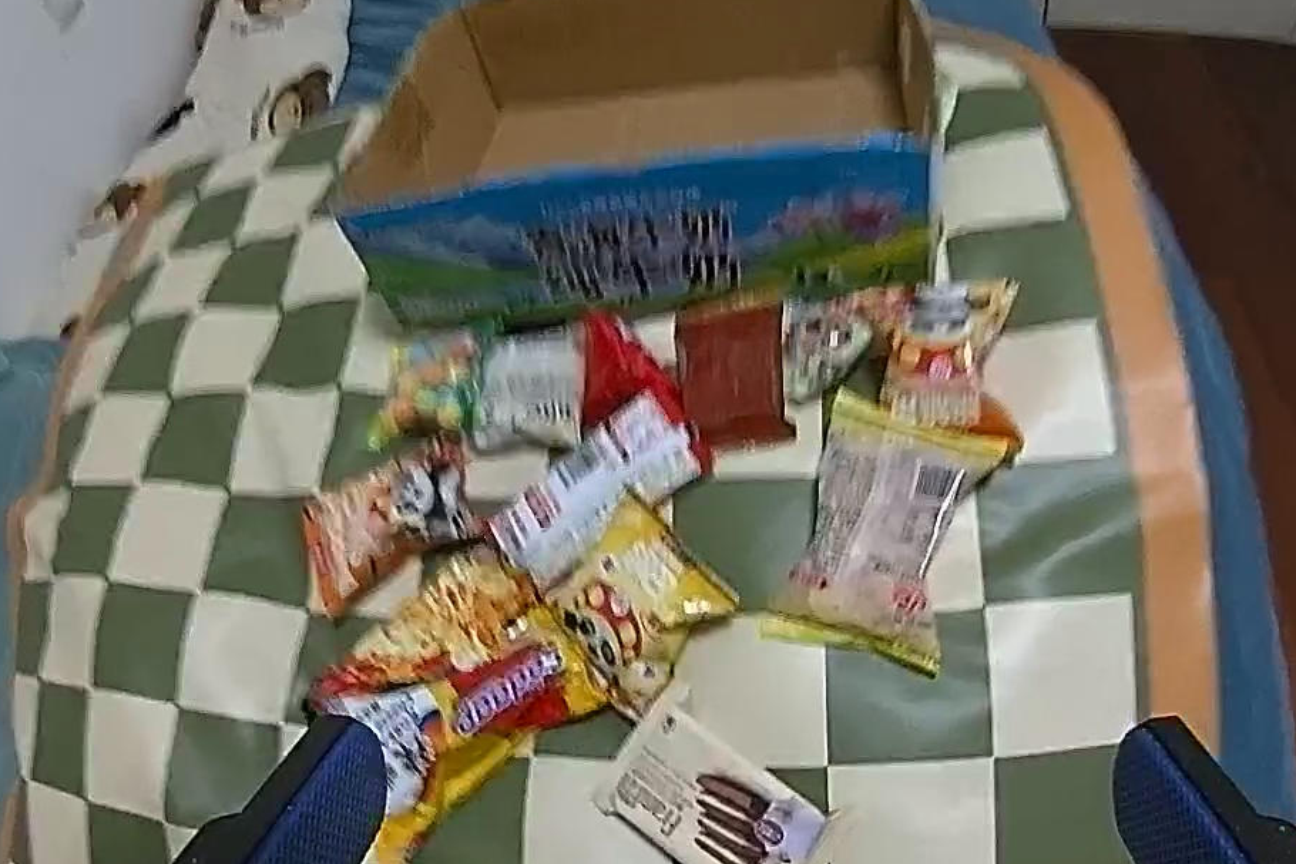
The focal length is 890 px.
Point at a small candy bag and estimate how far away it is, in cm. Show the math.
Location: (893, 483)
Edges: (853, 645), (922, 425)
Apparent size = sqrt((922 - 853)**2 + (645 - 425)**2) = 231 px
Actual size ~ 10.7 cm
Distance = focal length * actual size / apparent size = 890 * 10.7 / 231 = 41.2 cm
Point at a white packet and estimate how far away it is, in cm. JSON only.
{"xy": [680, 785], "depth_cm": 38.6}
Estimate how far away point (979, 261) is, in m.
0.47
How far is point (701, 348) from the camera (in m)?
0.47
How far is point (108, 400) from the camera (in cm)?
53.5
